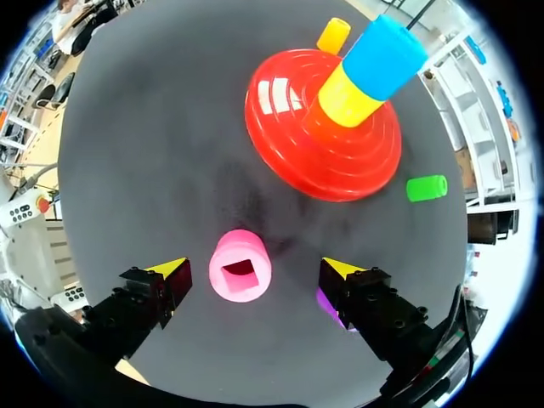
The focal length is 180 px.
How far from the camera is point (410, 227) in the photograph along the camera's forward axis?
16.4 centimetres

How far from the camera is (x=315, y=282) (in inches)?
5.80

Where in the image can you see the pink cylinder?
(240,264)

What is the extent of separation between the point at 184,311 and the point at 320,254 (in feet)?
0.454

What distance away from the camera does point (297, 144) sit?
12.8 cm

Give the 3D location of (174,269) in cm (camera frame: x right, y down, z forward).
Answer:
(-4.6, 3.8, 8.1)

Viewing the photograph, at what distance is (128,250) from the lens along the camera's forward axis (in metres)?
0.131

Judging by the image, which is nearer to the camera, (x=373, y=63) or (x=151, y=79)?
(x=373, y=63)

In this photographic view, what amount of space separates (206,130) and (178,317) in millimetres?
178

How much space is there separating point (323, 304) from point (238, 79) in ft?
0.759

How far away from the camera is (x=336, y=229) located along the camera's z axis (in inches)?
6.00

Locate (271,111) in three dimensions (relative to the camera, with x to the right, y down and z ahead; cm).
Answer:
(0.8, -6.8, 12.9)

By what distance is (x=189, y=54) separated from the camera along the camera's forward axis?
0.151 metres

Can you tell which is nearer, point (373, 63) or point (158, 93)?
point (373, 63)

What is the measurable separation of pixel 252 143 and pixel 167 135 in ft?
0.260

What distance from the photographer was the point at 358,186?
0.436 feet

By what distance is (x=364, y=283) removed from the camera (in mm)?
63
